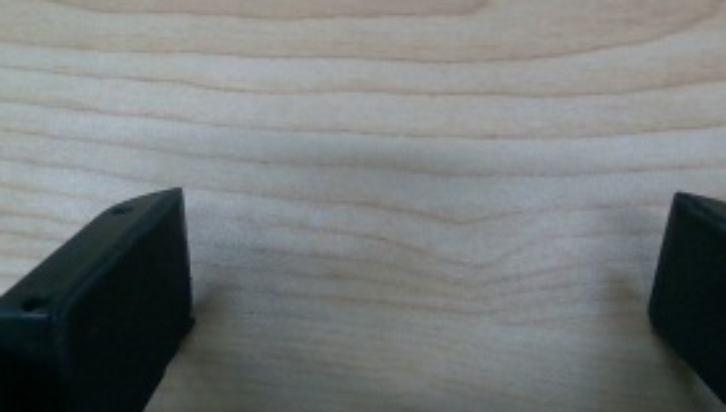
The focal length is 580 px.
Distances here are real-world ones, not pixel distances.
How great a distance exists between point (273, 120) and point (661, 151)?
80 mm

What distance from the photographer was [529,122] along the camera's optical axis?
0.120 meters

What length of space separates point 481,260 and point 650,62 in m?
0.063

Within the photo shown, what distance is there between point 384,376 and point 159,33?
9.2 cm

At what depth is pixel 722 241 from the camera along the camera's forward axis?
75 millimetres

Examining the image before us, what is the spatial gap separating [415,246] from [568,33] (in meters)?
0.065

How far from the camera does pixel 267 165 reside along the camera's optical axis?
116mm

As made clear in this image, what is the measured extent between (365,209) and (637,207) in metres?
0.053

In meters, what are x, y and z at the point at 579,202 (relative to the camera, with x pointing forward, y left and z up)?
(0.112, -0.042, 0.001)

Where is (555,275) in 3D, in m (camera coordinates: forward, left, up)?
(0.105, -0.035, -0.013)

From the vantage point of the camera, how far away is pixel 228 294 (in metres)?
0.104

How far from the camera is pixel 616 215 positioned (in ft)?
0.364

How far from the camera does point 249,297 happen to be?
10.4 cm

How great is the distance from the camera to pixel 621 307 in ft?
0.338

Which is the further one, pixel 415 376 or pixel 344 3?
pixel 344 3

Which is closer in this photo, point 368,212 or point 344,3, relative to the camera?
point 368,212

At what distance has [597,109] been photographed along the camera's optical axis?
0.121 metres

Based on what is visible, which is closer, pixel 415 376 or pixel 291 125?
pixel 415 376

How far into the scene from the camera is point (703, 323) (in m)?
0.080

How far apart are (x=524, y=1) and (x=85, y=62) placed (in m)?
0.102

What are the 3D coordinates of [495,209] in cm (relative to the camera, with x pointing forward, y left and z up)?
(11.1, -2.6, -0.1)
